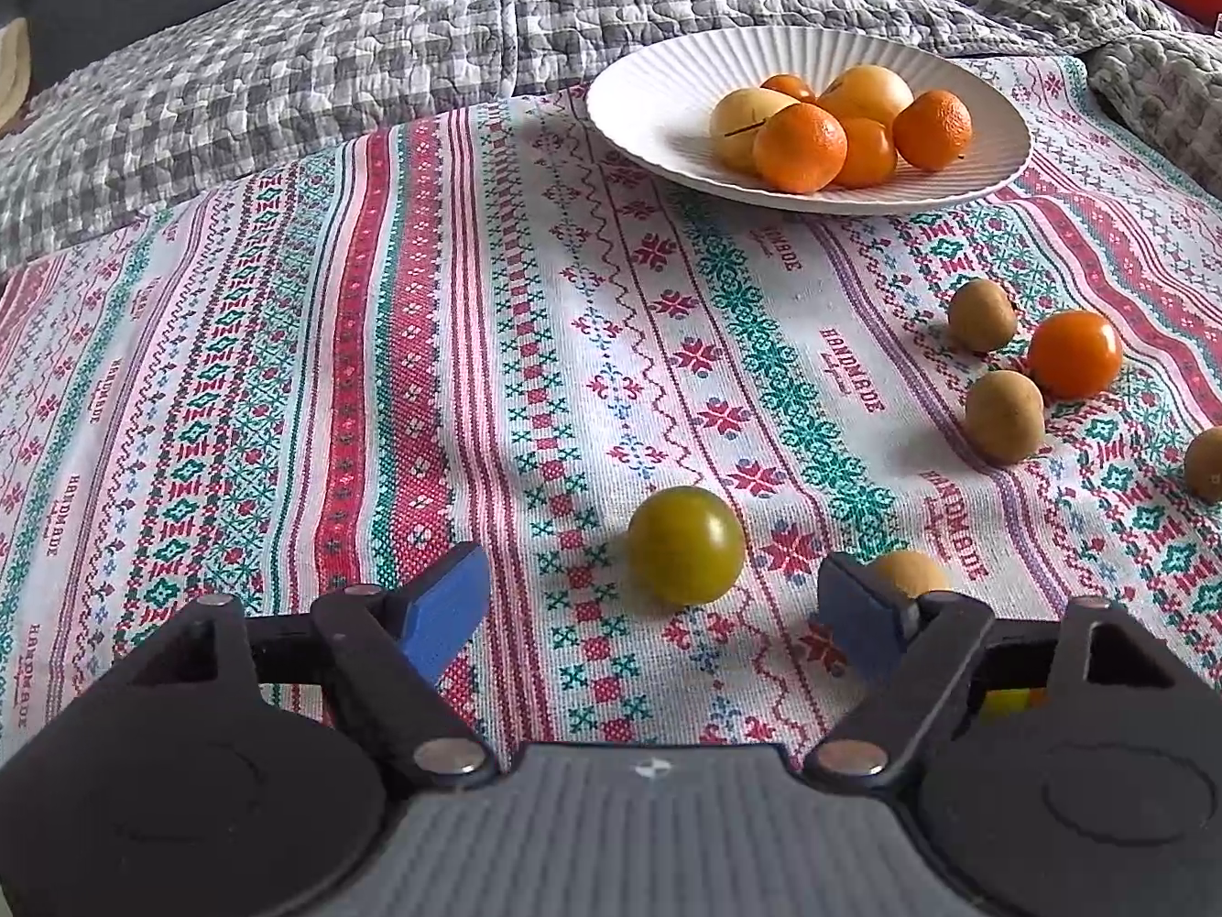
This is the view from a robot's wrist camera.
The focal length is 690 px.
Between the green tomato at (687,546) and the grey checked quilt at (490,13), which is further from where the shot was taken?
The grey checked quilt.
I'm curious how wide the green tomato at (687,546) is. Report lengths in cm.
About 2.9 cm.
Checking: how far is the grey checked quilt from the orange tomato at (1074,354) (cm)?
About 37.0 cm.
need distance the green tomato at (687,546) to the white ribbed plate at (637,86)
Report lengths in cm.
About 25.3 cm.
